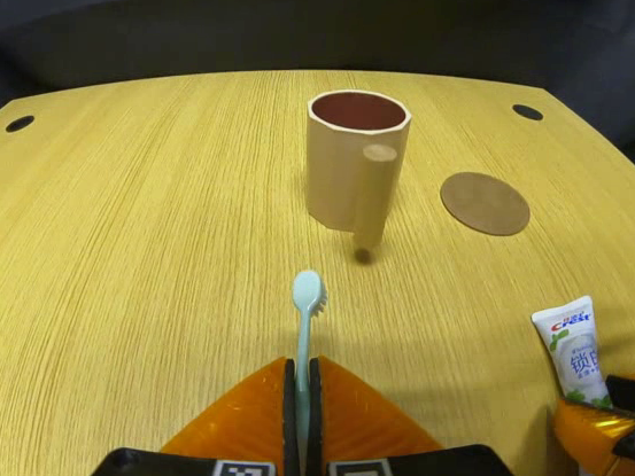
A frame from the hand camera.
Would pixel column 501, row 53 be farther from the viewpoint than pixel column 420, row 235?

Yes

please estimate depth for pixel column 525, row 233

The depth is 288 millimeters.

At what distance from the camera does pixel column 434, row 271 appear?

Its depth is about 259 millimeters.

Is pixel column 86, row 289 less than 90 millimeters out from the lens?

No

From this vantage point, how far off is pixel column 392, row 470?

Depth: 69 millimeters.

